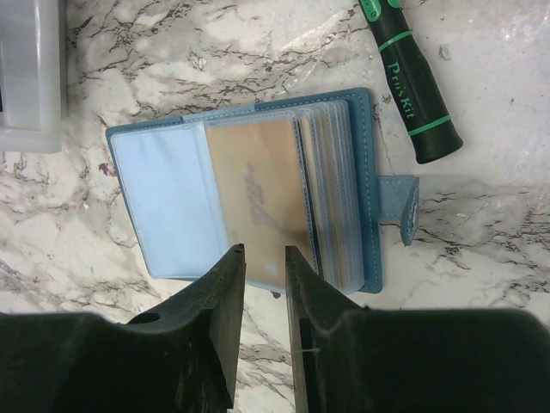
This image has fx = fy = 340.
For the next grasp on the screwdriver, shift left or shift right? right
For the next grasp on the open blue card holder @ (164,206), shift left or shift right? left
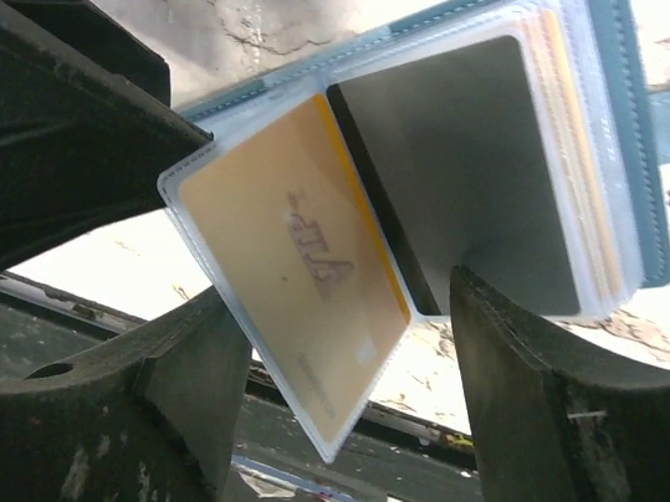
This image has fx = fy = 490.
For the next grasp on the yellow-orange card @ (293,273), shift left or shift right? left
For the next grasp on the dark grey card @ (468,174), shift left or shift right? right
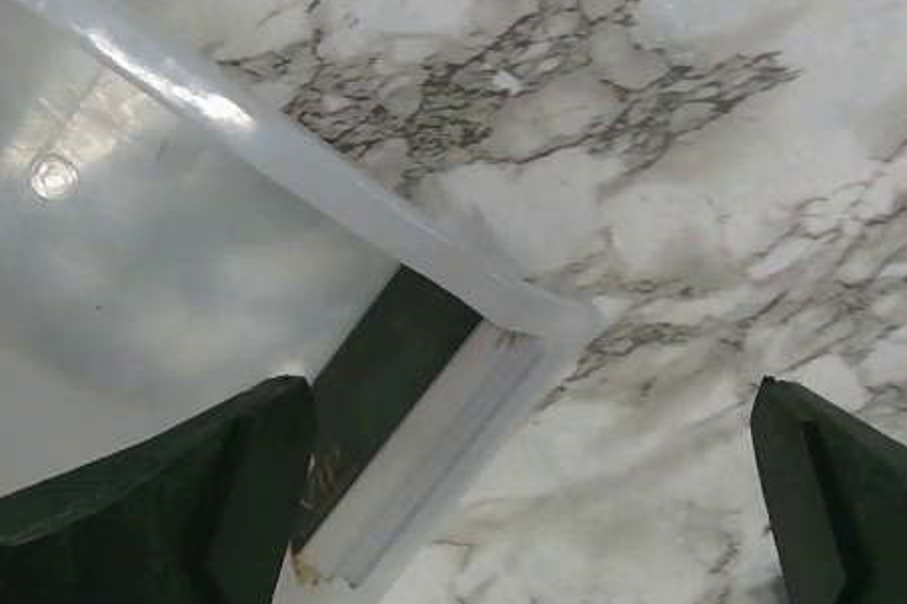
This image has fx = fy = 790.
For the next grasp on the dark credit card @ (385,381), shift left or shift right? left
